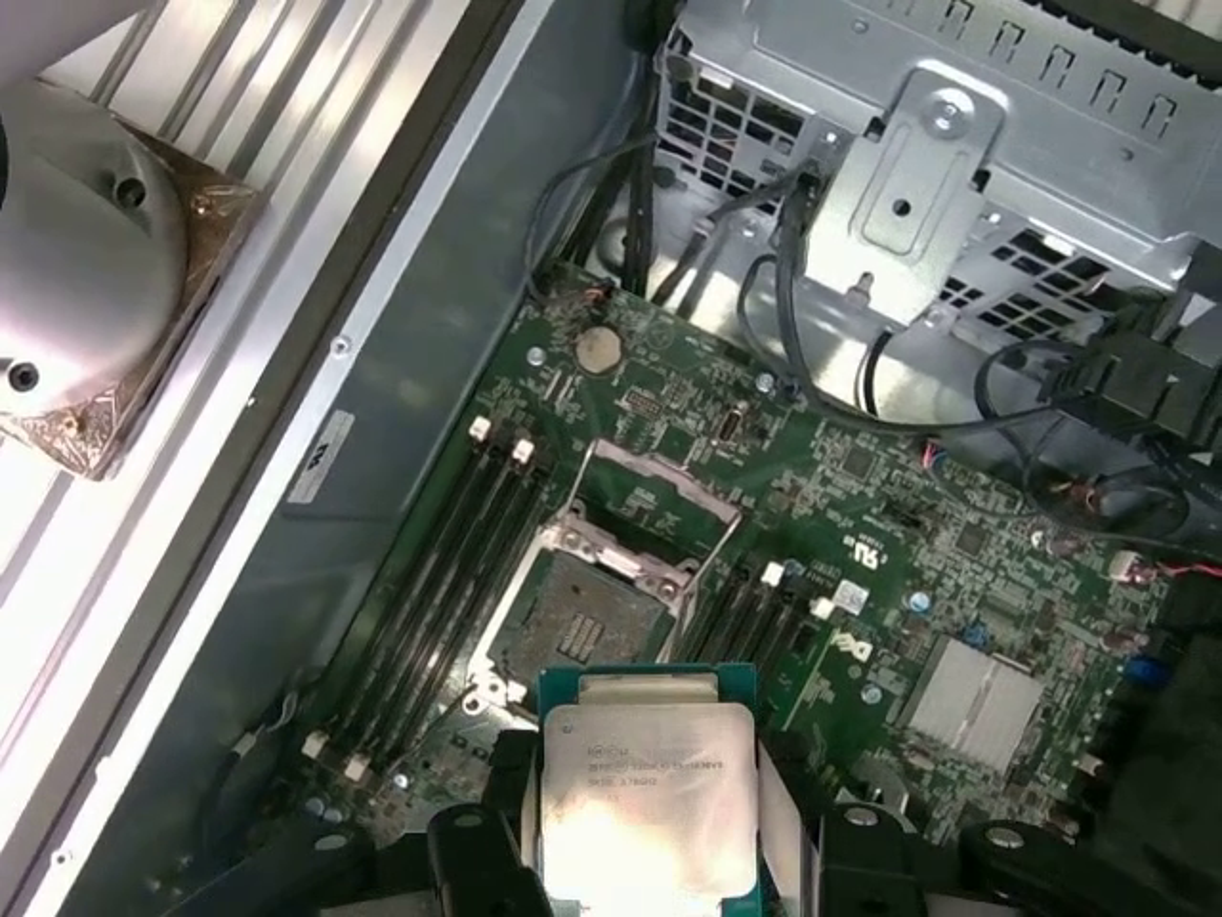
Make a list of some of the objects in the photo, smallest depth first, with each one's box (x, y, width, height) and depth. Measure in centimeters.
- silver metal bracket: [806, 69, 198, 258], 25.2 cm
- black cable: [777, 181, 279, 256], 26.8 cm
- black cable: [651, 164, 157, 142], 31.1 cm
- green computer motherboard: [332, 267, 833, 574], 31.4 cm
- black cable: [974, 340, 109, 130], 31.7 cm
- black RAM slot: [676, 567, 74, 96], 32.1 cm
- black RAM slot: [378, 474, 168, 288], 32.4 cm
- black RAM slot: [355, 464, 166, 285], 32.7 cm
- black cable: [1022, 416, 198, 148], 32.7 cm
- black RAM slot: [332, 447, 166, 289], 32.9 cm
- black cable: [735, 254, 55, 130], 33.2 cm
- black cable: [859, 331, 35, 85], 33.5 cm

